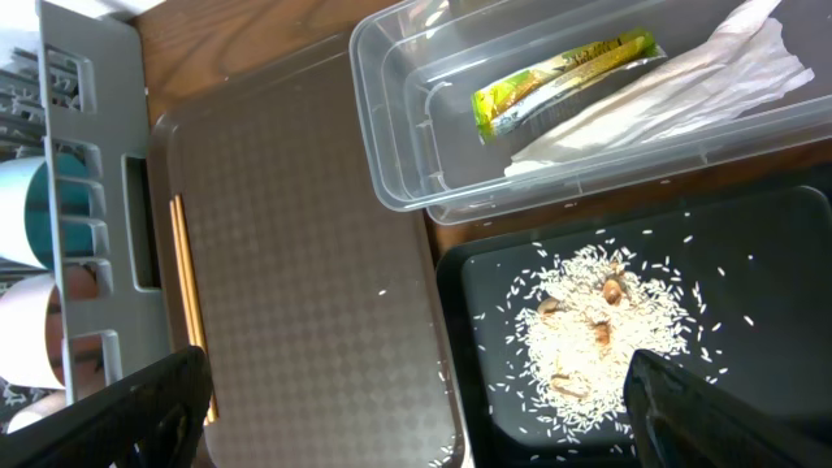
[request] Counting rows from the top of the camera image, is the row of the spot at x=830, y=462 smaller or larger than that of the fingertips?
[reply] larger
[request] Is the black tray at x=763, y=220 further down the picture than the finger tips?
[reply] no
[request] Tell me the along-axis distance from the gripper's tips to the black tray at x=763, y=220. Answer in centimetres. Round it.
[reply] 19
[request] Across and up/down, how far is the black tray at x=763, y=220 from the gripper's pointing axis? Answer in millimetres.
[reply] right: 233; down: 37
